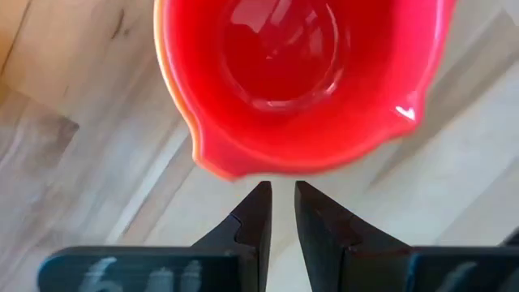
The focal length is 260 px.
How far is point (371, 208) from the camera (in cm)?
16.5
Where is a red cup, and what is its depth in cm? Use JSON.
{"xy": [298, 75], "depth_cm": 12.5}
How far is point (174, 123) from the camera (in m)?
0.132
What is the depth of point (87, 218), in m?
0.142
